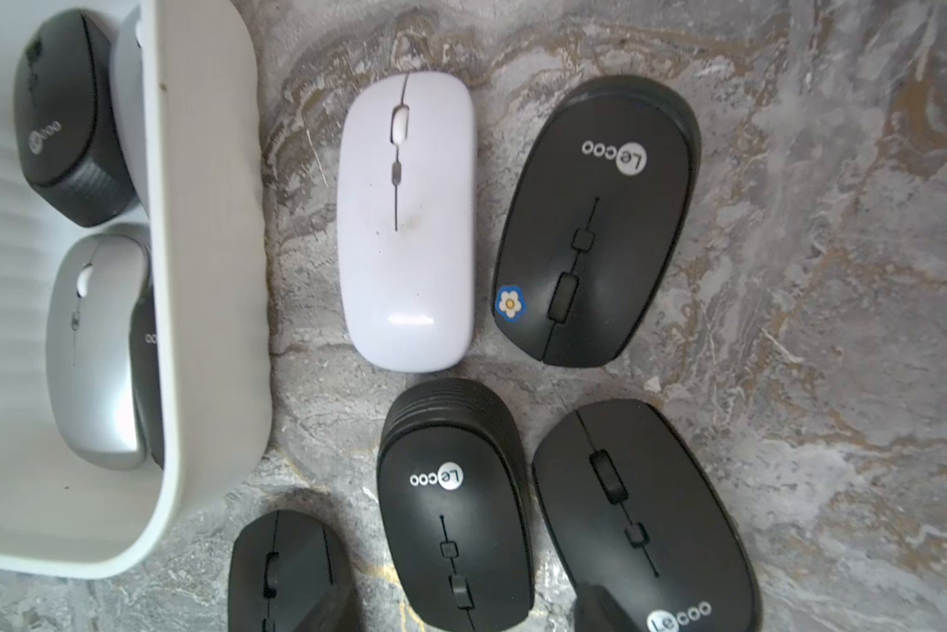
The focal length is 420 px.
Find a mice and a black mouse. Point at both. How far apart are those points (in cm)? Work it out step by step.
Mice: pixel (608, 176), depth: about 13.9 cm
Black mouse: pixel (641, 531), depth: about 14.4 cm
Gap in the image plane: about 11.1 cm
Depth gap = 14.4 - 13.9 = 0.5 cm
Total distance = sqrt(gap in the image plane^2 + depth gap^2) = sqrt(11.1^2 + 0.5^2) = 11.1 cm
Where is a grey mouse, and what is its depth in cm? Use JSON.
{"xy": [103, 376], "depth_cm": 20.3}
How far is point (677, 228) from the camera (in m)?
0.141
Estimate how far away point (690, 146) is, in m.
0.136
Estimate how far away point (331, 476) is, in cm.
20.4
